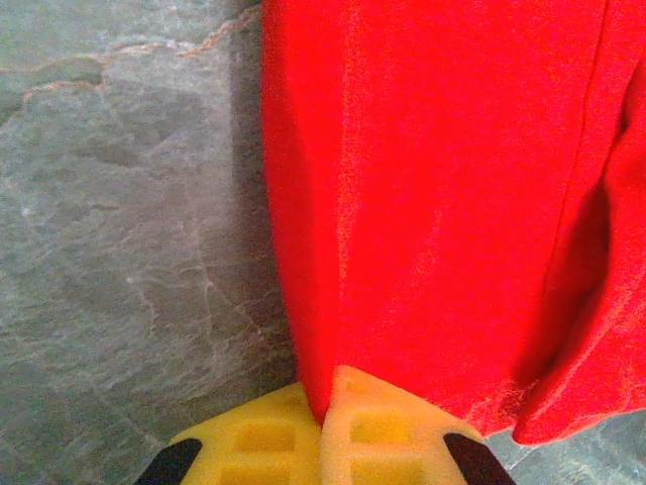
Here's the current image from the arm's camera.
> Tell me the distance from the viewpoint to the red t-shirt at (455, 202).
Approximately 9.9 centimetres.
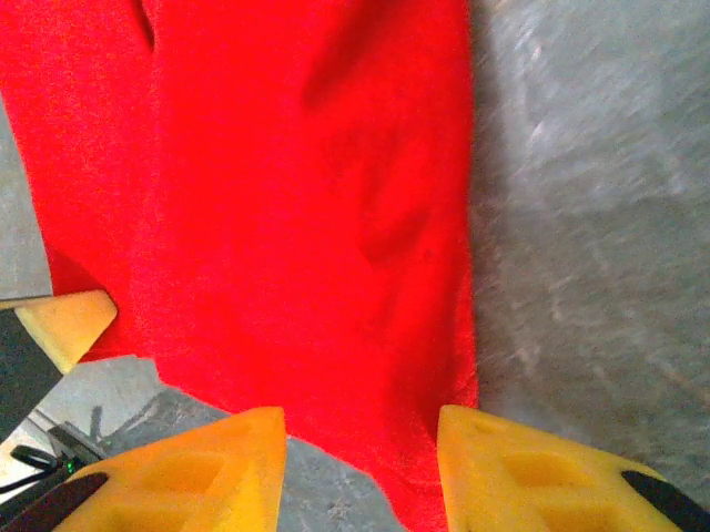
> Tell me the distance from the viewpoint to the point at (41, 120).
Approximately 18.3 centimetres.
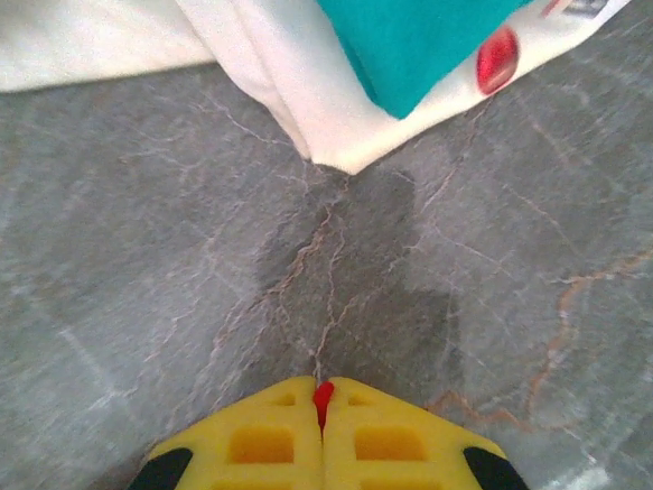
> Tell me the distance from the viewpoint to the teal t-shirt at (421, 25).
Approximately 7.0 centimetres.
